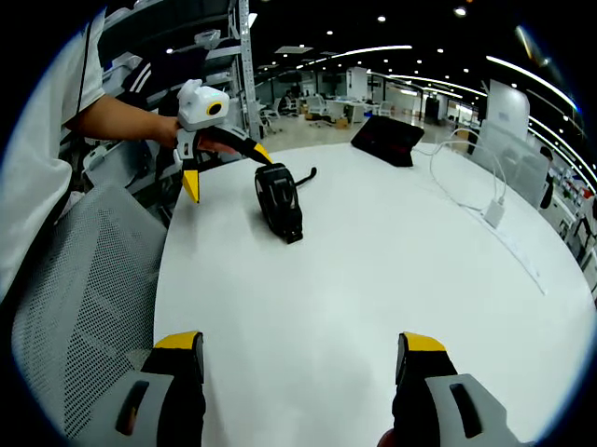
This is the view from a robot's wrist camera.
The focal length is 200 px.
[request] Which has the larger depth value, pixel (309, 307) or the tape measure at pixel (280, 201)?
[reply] the tape measure at pixel (280, 201)
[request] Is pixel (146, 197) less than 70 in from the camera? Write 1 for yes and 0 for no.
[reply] 1
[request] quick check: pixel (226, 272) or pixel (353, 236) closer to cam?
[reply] pixel (226, 272)
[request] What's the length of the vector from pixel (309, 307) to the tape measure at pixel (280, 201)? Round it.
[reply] 5 in
